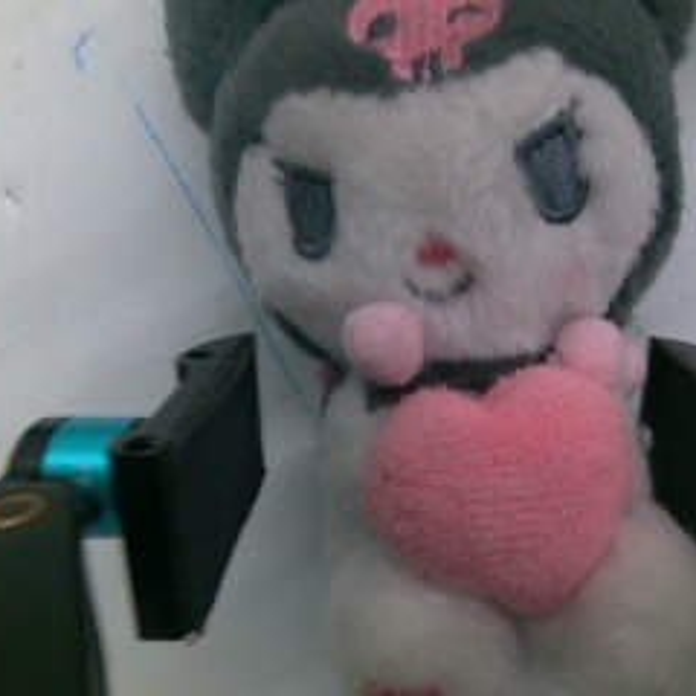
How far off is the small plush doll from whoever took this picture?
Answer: 68 millimeters
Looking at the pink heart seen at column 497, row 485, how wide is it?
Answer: 26 millimeters
